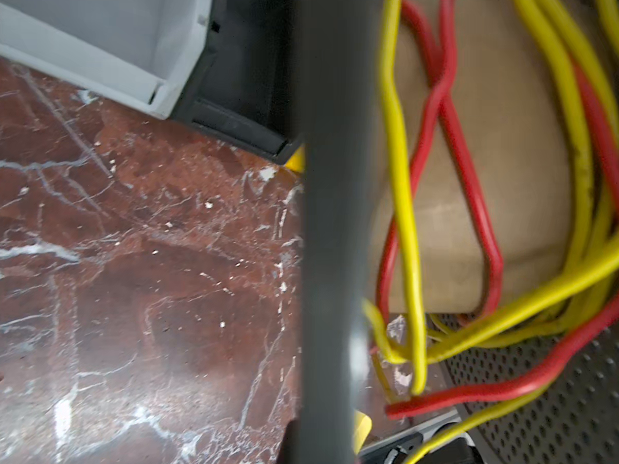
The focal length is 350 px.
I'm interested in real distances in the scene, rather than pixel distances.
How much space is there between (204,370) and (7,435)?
0.147m

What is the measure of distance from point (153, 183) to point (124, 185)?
0.023 metres

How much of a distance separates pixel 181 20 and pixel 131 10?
58 millimetres

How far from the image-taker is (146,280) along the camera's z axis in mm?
303

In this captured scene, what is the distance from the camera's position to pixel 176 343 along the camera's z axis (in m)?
0.322

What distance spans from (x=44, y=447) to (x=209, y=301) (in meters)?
0.157

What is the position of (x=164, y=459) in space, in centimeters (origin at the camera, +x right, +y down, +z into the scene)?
(-13.5, 19.9, 31.9)

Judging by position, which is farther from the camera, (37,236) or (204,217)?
(204,217)

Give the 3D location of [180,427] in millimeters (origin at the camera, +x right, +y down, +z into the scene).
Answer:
(-123, 175, 327)

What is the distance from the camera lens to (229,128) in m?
0.312

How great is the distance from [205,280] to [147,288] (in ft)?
0.175

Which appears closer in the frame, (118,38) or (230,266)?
(118,38)

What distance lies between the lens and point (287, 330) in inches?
16.20

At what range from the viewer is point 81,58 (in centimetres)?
23.4

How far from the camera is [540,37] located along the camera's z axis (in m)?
0.067

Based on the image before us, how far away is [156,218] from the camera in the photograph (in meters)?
0.308

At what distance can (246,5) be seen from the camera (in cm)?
35.8

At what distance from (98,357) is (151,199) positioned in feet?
0.420

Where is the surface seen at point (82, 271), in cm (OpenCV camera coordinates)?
(-17.6, 2.9, 27.2)

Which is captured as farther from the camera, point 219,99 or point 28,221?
point 219,99

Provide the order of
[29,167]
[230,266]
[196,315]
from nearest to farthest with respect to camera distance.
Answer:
[29,167], [196,315], [230,266]

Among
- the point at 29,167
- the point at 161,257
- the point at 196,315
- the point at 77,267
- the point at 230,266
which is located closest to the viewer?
the point at 29,167

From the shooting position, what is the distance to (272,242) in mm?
395
